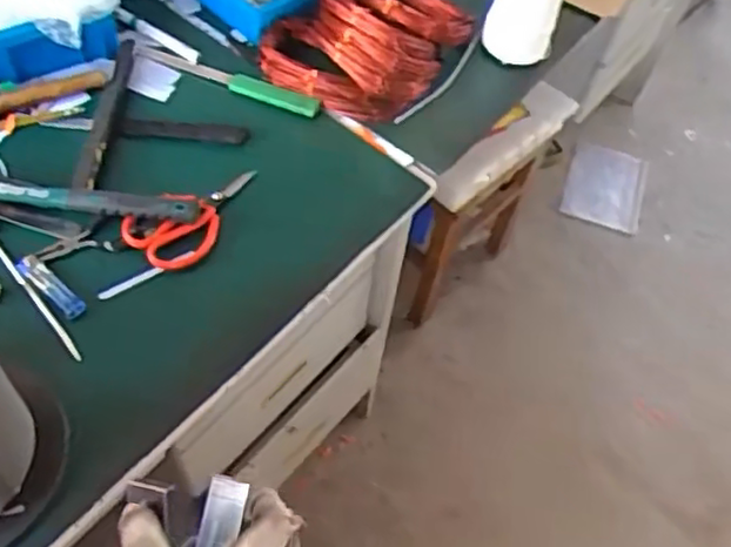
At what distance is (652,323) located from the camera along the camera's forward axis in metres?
1.635

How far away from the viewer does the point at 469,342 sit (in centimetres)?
162.1

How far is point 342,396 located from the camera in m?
1.181

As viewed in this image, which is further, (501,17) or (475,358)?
(475,358)

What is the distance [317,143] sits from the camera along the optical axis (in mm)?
923

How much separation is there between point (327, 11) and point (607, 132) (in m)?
1.146

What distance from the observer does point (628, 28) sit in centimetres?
156.7

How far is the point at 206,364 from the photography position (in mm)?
757

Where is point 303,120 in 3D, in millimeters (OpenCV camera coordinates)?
(-74, -183, 933)

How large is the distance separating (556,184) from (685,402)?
562mm

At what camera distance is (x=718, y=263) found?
1.707 m

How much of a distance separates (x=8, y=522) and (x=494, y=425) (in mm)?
1066

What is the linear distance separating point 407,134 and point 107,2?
1.255ft

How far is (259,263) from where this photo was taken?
0.833m

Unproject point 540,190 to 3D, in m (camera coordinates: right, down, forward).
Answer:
(0.404, -0.192, 1.805)

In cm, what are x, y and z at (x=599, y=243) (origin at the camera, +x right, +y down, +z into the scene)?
(52.3, -6.7, 174.0)

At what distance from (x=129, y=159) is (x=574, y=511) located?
1.087 meters

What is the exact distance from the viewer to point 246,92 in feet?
3.093

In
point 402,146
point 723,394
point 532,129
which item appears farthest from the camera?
point 723,394

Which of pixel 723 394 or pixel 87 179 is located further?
pixel 723 394

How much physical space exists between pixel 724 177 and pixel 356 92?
1.268m

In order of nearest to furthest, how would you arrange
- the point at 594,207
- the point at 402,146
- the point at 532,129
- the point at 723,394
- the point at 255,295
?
1. the point at 255,295
2. the point at 402,146
3. the point at 532,129
4. the point at 723,394
5. the point at 594,207

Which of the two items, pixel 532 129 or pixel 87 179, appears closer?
pixel 87 179
